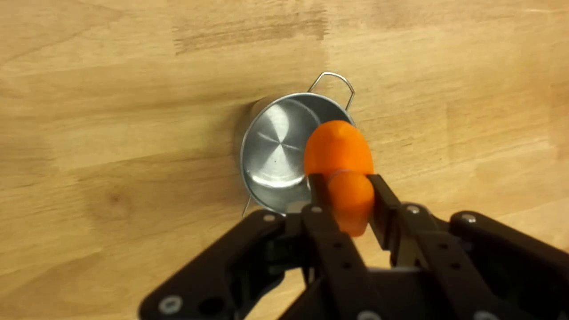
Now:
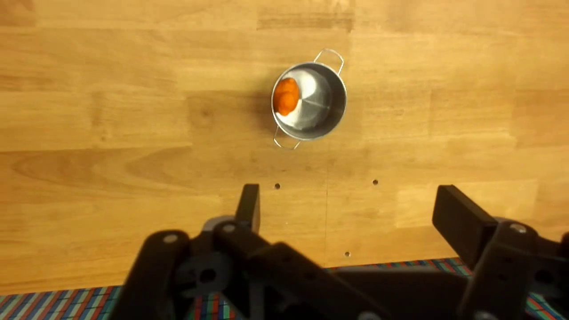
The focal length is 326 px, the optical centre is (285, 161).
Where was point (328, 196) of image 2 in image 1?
hidden
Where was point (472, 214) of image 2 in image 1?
on the gripper
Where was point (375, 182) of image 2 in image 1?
hidden
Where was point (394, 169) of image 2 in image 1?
hidden
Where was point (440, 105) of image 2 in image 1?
[460, 121]
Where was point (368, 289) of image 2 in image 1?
on the gripper
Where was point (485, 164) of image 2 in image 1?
[524, 187]
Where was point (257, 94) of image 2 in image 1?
[196, 153]
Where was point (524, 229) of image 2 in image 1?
on the gripper
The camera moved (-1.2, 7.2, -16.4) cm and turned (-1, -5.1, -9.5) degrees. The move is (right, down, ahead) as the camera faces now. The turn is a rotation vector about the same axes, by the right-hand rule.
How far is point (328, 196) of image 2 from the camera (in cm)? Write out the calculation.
Same point in image 1: hidden, so can't triangulate
Depth ≈ 51.8 cm
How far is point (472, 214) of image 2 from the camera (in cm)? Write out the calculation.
Same point in image 1: it moves with the camera, so can't triangulate
Depth ≈ 12.9 cm
